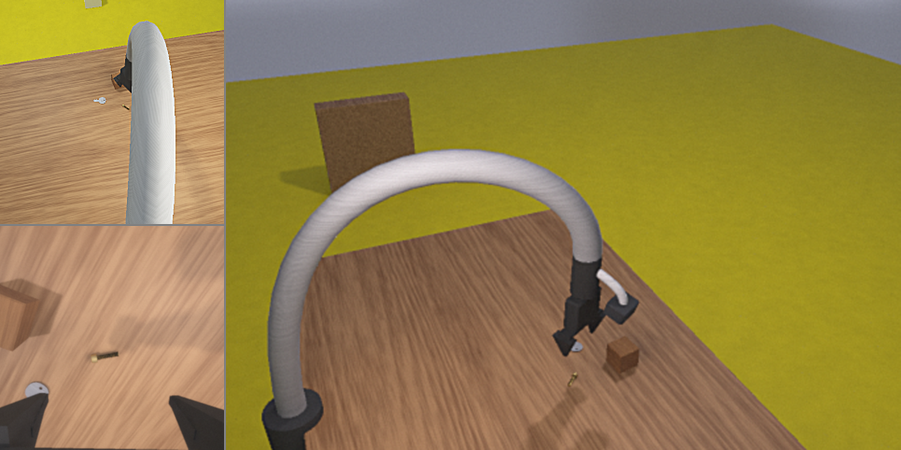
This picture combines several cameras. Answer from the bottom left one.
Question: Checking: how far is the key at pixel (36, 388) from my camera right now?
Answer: roughly 184 millimetres

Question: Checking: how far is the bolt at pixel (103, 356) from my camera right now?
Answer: roughly 179 millimetres

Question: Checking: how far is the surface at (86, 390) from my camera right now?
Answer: roughly 196 millimetres

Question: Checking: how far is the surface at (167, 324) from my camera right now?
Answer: roughly 185 millimetres

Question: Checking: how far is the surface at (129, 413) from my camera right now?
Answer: roughly 212 millimetres

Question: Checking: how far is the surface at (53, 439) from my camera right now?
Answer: roughly 210 millimetres

